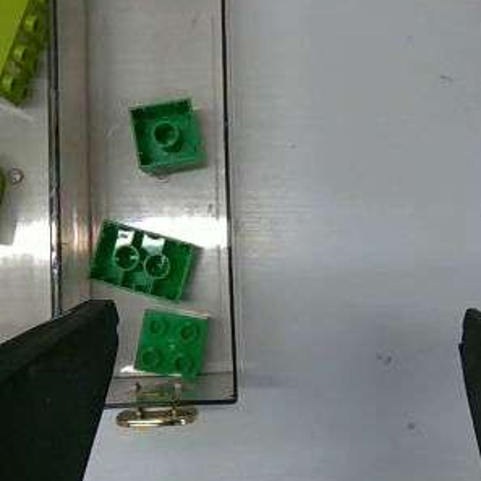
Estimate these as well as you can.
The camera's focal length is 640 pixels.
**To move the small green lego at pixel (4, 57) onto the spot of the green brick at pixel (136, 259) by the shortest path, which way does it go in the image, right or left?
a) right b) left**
a

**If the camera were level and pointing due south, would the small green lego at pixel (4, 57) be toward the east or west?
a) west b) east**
b

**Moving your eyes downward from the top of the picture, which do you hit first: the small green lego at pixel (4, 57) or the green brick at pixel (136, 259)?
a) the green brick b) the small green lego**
b

